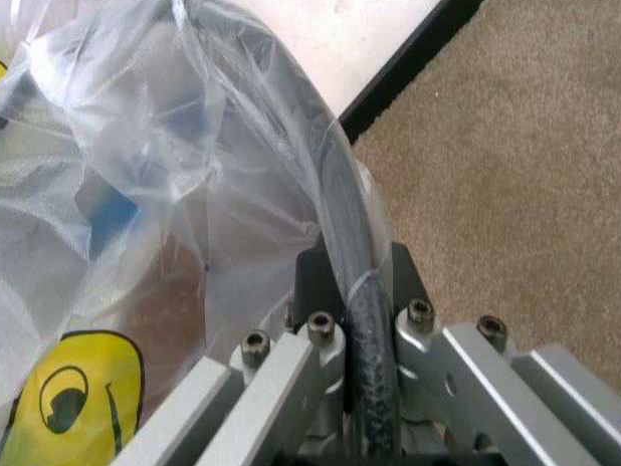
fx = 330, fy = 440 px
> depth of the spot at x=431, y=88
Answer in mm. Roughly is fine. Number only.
462
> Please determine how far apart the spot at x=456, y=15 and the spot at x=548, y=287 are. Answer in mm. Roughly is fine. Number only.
296
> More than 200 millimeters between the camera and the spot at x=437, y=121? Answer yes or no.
Yes
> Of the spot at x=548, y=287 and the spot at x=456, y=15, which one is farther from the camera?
spot at x=456, y=15
